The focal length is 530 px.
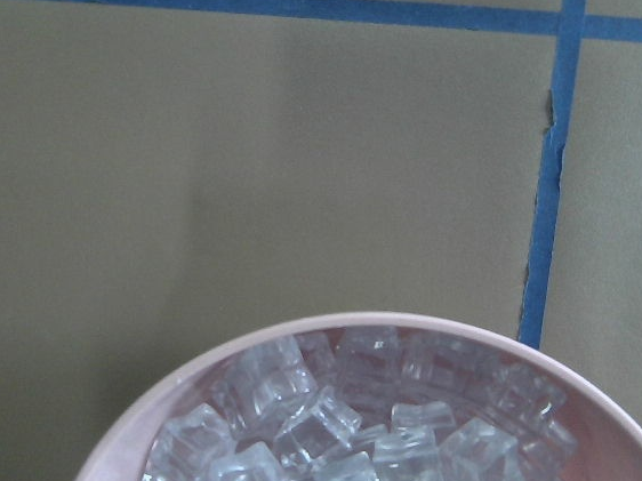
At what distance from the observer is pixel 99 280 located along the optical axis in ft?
0.829

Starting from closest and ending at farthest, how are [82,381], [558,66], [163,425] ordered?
[163,425]
[558,66]
[82,381]

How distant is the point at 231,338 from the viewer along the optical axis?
0.825 ft

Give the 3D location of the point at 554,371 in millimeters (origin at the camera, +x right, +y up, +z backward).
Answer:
(64, -36, -145)

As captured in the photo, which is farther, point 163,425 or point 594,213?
point 594,213

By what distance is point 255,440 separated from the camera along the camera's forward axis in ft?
0.653

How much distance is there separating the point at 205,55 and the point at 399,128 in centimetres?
9.5

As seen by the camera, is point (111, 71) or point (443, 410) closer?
point (443, 410)

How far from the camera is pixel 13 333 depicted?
0.257 meters

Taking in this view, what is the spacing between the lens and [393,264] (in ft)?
0.805

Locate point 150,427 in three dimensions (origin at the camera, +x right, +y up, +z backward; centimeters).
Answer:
(-6.0, -6.6, -18.4)

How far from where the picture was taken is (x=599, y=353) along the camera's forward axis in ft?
0.799

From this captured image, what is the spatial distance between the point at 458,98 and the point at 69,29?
7.18 inches

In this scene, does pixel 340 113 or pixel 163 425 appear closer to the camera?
pixel 163 425

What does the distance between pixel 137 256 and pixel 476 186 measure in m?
0.162

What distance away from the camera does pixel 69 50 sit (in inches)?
9.68

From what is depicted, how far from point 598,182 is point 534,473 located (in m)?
0.129

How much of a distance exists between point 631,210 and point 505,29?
0.323 feet

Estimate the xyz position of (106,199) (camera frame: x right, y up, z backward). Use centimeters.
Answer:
(-10.2, 2.0, -25.0)

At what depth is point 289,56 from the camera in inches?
9.50

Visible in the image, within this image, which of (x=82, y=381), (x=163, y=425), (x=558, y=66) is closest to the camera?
(x=163, y=425)

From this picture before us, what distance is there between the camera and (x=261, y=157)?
0.245 m
